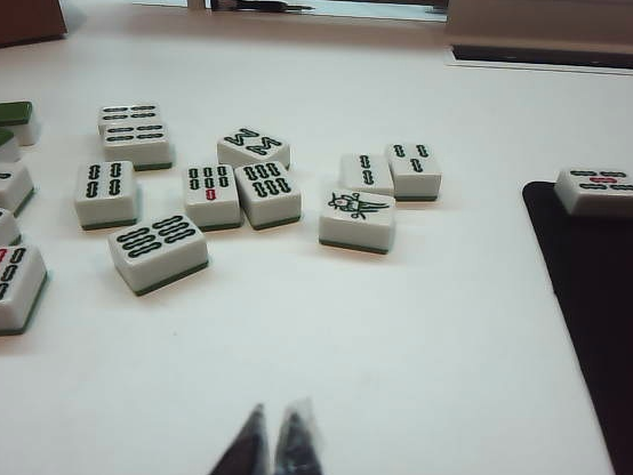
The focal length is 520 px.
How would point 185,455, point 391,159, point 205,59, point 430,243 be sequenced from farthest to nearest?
1. point 205,59
2. point 391,159
3. point 430,243
4. point 185,455

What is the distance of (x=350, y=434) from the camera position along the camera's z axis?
0.220 metres

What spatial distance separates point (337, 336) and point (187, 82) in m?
0.337

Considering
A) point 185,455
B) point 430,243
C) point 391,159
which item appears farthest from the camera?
point 391,159

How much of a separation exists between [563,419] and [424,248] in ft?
0.402

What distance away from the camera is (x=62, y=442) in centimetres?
21.3

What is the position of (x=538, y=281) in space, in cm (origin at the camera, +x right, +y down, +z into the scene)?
(12.8, 2.5, 29.7)

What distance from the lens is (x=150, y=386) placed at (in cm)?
23.5

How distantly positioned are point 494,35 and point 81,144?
0.495m

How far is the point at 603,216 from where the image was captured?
1.108ft

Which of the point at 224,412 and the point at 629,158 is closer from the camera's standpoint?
the point at 224,412

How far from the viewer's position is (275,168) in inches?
13.46

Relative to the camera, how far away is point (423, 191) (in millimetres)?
352

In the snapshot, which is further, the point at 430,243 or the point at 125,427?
the point at 430,243

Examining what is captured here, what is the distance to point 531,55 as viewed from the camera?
0.595 metres

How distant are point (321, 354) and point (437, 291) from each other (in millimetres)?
79

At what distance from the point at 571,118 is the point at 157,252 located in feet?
1.276

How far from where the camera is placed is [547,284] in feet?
0.970

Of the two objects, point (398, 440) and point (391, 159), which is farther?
point (391, 159)

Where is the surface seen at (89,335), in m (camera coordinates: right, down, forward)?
(-0.110, 0.047, 0.256)

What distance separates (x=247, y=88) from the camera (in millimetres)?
494

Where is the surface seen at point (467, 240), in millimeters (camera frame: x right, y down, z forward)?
(95, 2, 325)

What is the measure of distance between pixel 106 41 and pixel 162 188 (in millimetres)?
310
